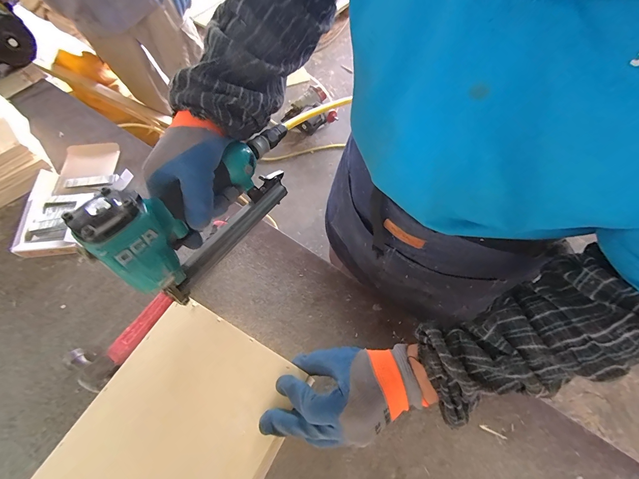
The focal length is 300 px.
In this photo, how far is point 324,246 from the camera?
1.429 meters

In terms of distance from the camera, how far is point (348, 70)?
1.904m

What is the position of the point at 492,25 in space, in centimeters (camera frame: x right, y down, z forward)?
(10.5, -13.0, 18.2)

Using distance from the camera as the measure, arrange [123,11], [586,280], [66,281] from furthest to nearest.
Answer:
[123,11] > [66,281] > [586,280]

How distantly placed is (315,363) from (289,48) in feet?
1.252

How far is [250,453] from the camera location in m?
0.321

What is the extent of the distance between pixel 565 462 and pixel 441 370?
0.952 feet

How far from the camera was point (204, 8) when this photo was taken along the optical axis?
1.986m

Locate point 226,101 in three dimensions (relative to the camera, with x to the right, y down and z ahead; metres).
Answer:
(-0.095, -0.141, 0.308)

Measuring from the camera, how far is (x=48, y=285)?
0.553m

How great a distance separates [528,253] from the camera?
14.59 inches

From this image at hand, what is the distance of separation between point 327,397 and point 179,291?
8.05 inches

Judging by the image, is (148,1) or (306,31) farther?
(148,1)

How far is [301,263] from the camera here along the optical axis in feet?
1.847

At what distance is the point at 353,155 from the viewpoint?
0.480 meters

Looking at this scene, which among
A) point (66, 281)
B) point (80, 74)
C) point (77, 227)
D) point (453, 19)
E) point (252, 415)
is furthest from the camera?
point (80, 74)

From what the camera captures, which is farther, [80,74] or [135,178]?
[80,74]

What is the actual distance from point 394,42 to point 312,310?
0.399m

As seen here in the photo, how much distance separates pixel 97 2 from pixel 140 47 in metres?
0.217

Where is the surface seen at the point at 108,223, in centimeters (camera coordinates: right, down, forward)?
(-17.4, -1.3, 24.9)

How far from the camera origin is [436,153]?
281mm

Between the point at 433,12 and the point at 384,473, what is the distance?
0.510 meters

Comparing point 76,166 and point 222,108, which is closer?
point 222,108
